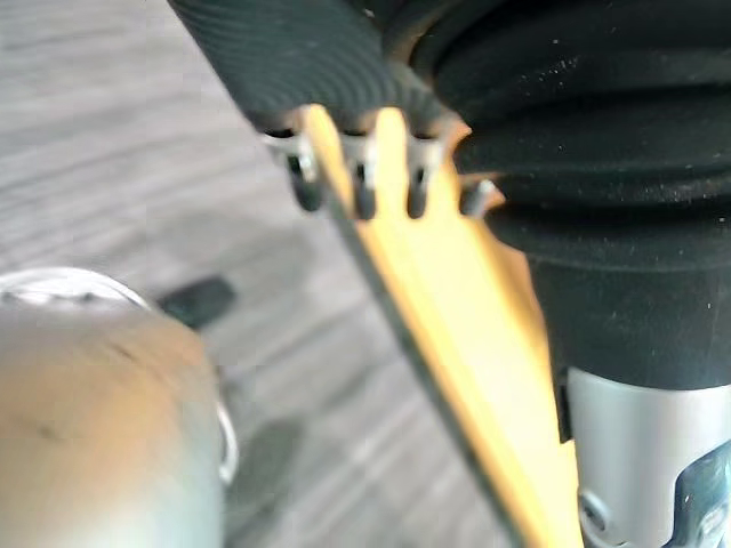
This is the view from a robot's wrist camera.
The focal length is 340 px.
How far from the camera would you say pixel (604, 276) is? Give it in cm. 7
what depth is pixel (457, 494) at
Give it in cm. 72
What distance is pixel (308, 144) from the camera at? Give it in cm. 15
depth of pixel (479, 403)
Give it in cm. 51
Depth reading at pixel (337, 70)? Give it in cm. 8
Can you tell how far pixel (177, 214) is from the camera? Give it in cm. 52
So is pixel (323, 407) further from the camera than 100 cm, would you say? no
